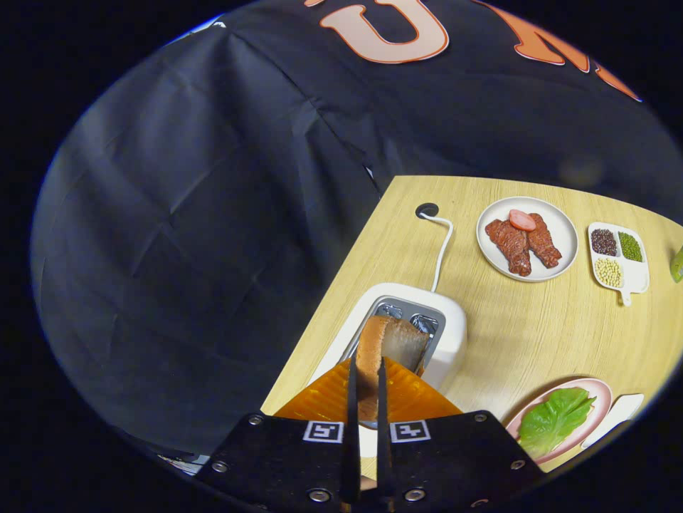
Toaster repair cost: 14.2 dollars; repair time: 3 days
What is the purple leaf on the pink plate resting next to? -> The leaf is green, not purple; it's next to a white object.
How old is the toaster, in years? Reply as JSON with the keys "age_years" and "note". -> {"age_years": null, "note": "The photo can't show how old the toaster is."}
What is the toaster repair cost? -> The toaster repair cost is 14.2 dollars.
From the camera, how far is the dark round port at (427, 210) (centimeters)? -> Close to 51.8 centimeters.
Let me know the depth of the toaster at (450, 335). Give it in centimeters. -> It's about 18.6 centimeters away.
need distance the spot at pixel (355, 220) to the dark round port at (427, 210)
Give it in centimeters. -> Best guess: 49.0 centimeters.
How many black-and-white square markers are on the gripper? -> Two markers
